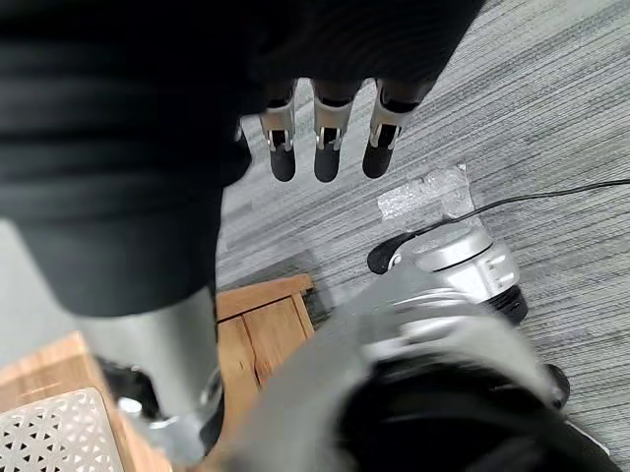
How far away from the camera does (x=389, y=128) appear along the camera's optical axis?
5.68 inches

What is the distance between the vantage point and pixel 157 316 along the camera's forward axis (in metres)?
0.064

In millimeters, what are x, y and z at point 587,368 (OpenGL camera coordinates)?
(567, -245, -594)

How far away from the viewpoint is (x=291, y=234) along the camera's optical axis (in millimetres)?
805

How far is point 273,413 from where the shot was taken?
0.168m

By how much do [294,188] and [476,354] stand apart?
66.4 centimetres

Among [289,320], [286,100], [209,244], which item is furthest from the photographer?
[289,320]

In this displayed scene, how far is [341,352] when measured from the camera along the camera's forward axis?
0.194m

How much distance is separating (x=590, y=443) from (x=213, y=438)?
0.636 ft

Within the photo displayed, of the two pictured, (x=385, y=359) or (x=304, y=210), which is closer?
(x=385, y=359)

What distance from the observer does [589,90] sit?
1.866 ft

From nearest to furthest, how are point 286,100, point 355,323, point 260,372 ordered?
point 286,100
point 355,323
point 260,372

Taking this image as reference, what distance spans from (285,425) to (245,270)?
0.734 m

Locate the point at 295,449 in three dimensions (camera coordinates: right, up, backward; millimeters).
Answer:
(-6, -101, -148)

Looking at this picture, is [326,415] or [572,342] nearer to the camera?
[326,415]

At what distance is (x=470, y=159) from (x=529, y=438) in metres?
0.628

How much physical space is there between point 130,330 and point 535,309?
766 millimetres

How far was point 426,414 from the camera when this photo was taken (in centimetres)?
15.7

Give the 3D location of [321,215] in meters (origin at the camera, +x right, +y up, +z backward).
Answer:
(0.037, 0.082, -0.768)

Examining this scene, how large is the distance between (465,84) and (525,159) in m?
0.206

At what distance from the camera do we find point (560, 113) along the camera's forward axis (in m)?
0.587

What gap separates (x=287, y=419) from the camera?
6.43 inches

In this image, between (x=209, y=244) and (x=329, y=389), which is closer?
(x=209, y=244)
